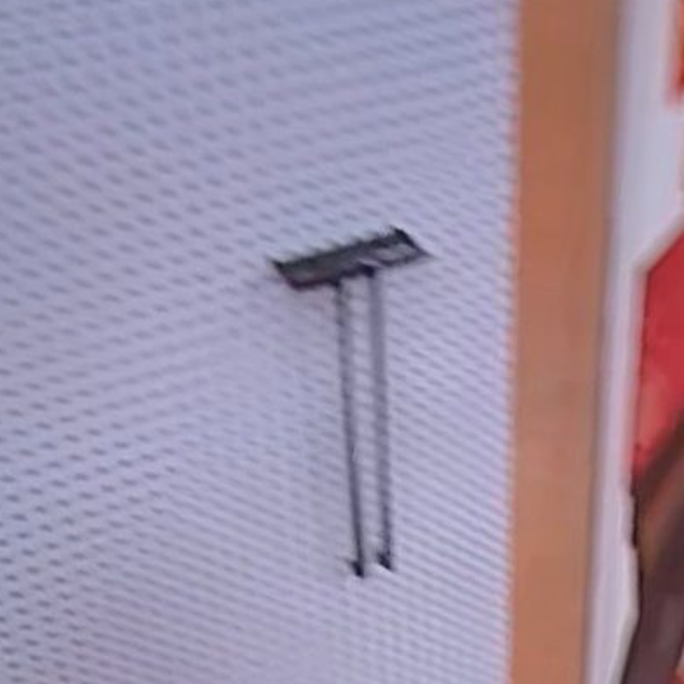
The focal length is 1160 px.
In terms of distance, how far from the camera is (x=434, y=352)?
924mm

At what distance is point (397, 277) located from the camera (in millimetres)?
865

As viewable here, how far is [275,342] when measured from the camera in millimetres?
851

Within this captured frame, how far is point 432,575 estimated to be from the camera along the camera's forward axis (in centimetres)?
101.9

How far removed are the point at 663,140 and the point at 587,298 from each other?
0.519ft

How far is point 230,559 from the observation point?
36.42 inches

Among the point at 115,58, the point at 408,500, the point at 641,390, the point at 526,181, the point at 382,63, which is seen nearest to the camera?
the point at 115,58

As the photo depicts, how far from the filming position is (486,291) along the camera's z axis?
35.97 inches

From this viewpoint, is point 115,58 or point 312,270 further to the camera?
point 312,270

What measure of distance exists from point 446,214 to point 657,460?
0.47 meters

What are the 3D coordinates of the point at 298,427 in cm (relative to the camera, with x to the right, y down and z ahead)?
(-3.4, 6.6, 89.5)

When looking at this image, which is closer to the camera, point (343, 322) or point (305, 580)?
point (343, 322)

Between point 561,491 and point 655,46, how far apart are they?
15.90 inches

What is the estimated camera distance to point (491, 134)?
851 mm

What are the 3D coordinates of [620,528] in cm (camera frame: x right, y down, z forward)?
(28.2, 18.9, 116.3)

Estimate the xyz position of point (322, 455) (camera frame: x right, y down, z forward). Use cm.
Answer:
(-1.5, 9.0, 91.7)

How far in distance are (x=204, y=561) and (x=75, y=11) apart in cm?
43.3

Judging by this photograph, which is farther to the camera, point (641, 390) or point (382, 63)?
point (641, 390)

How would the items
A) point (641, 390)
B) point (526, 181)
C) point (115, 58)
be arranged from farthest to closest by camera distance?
point (641, 390) > point (526, 181) > point (115, 58)

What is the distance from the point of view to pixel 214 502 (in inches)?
35.23

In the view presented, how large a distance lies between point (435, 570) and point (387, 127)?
1.337 ft

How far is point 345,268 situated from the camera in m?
0.83

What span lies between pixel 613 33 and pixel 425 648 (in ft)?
1.88
